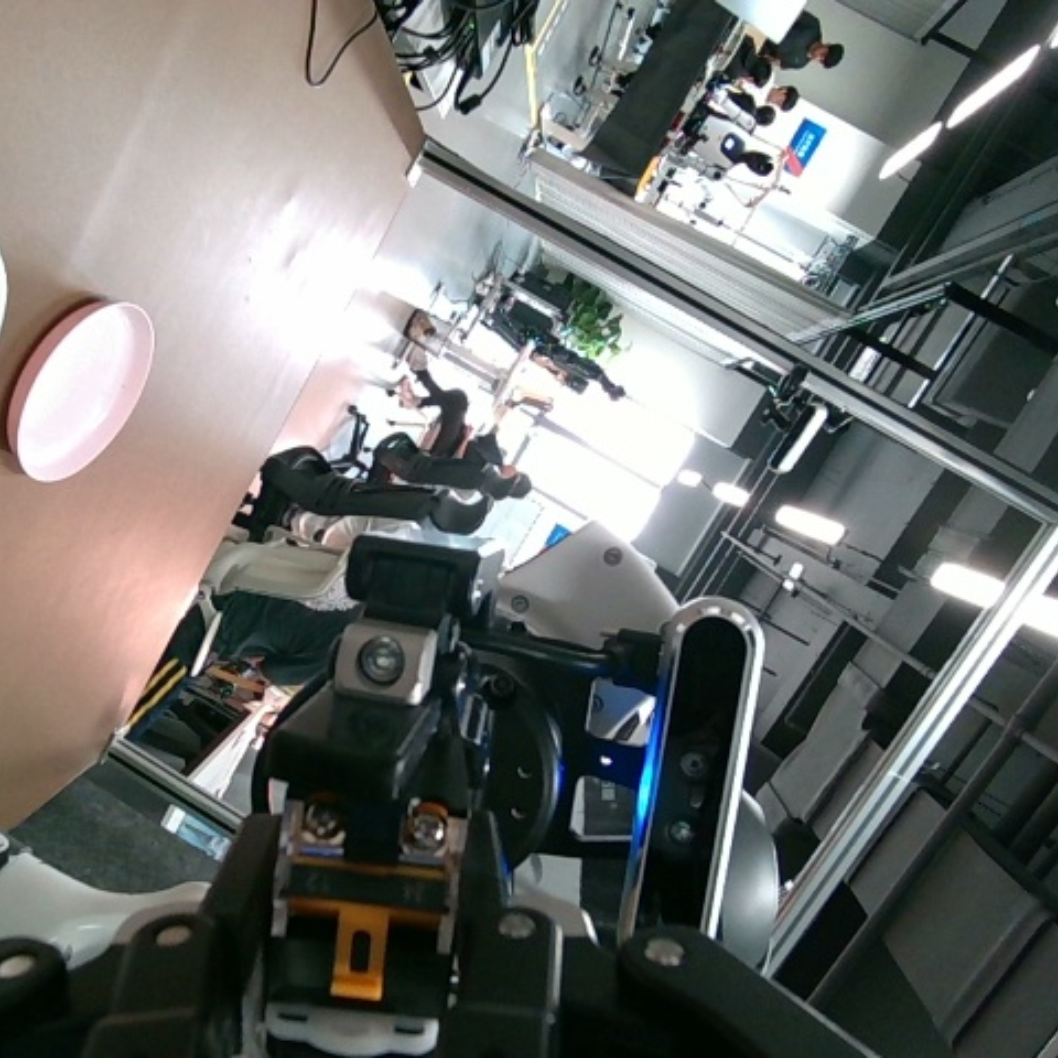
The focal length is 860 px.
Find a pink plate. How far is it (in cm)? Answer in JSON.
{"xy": [78, 386], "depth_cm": 80.1}
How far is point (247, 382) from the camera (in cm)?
125.7
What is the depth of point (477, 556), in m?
0.211
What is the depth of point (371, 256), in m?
1.489
